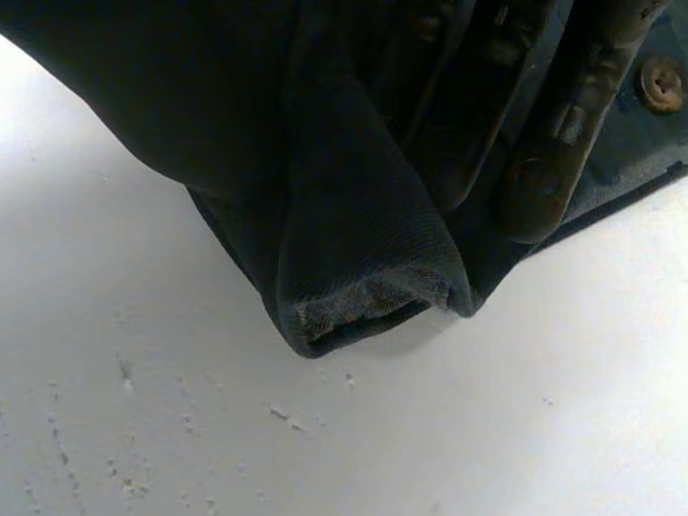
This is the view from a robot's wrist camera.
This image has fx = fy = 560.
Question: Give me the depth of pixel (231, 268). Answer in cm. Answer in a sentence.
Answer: Along the camera's viewing axis, pixel (231, 268) is 11.9 centimeters out.

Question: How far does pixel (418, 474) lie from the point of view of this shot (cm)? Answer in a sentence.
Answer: Pixel (418, 474) appears at a camera distance of 12.2 centimeters.

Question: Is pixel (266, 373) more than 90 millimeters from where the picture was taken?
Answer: Yes

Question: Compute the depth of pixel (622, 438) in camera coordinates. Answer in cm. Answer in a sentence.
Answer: The range from the camera to pixel (622, 438) is 14.4 centimeters.

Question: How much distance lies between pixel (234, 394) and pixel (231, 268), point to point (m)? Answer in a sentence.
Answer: The direct distance between pixel (234, 394) and pixel (231, 268) works out to 0.026 meters.

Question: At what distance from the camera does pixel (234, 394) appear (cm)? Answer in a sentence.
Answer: The camera is separated from pixel (234, 394) by 11.3 centimeters.

